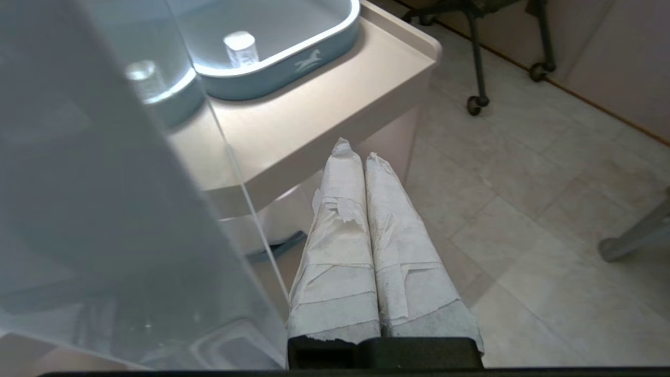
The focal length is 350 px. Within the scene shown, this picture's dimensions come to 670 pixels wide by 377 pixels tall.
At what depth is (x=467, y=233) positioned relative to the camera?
58.37 inches

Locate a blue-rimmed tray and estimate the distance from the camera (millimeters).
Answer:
(287, 58), 593 millimeters

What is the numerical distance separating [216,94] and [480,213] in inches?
50.02

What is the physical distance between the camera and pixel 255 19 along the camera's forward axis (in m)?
0.74

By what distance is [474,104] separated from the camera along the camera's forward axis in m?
1.82

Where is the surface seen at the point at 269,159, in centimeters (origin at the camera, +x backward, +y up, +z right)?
(-54.5, 4.5, -10.0)

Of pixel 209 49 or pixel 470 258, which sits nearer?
pixel 209 49

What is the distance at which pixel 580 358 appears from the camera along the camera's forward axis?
1.21 meters

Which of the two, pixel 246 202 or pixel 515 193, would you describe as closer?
pixel 246 202

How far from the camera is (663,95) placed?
159.4cm

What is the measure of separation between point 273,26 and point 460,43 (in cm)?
174.0

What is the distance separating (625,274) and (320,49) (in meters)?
1.48

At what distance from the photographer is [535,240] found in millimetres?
1456

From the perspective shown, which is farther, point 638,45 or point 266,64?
point 638,45

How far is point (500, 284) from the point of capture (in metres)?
1.36

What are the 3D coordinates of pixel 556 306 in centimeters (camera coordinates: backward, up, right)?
(-131.2, -43.6, 82.1)

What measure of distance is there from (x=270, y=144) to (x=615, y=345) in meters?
1.41

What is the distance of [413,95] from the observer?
0.71m
